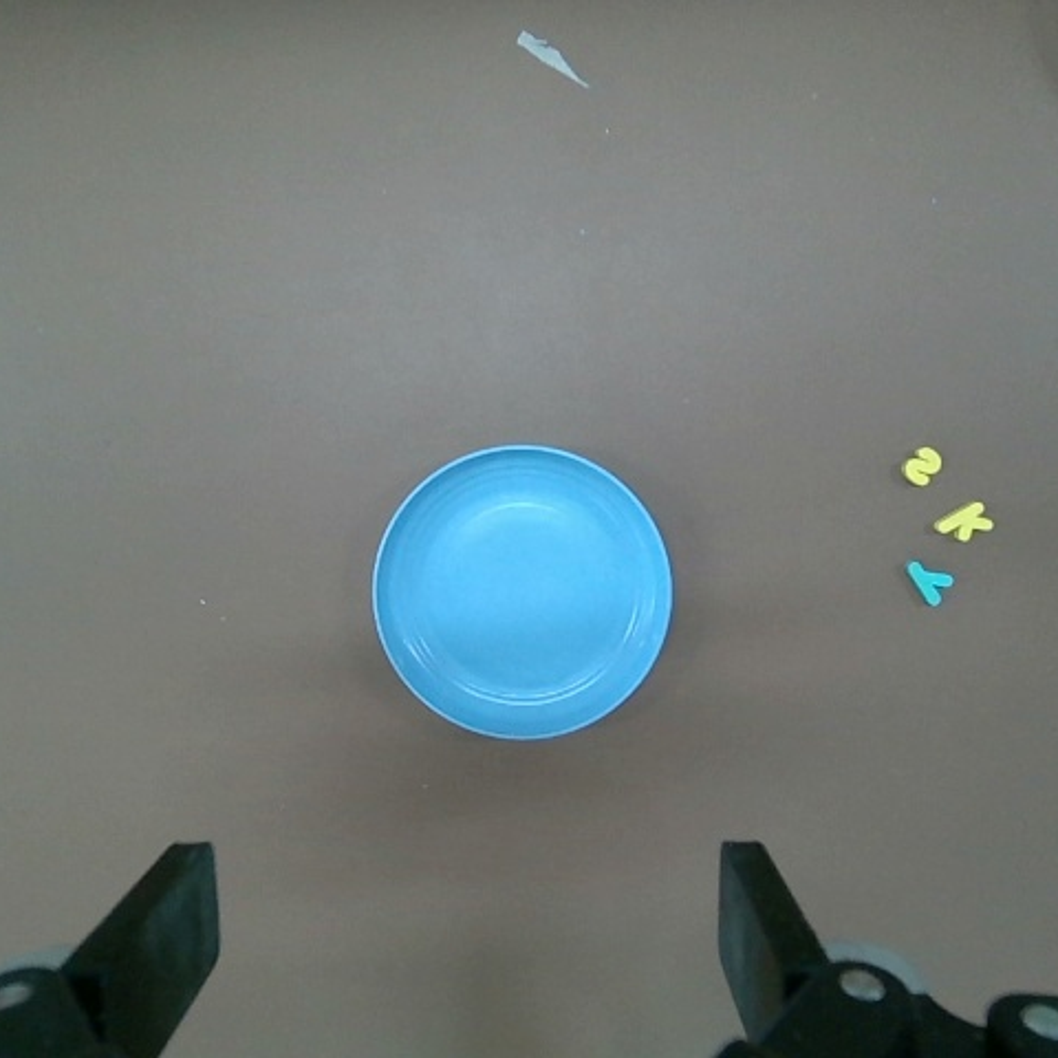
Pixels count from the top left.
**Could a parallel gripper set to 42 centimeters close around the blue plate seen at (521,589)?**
Yes

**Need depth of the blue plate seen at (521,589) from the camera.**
About 22.9 inches

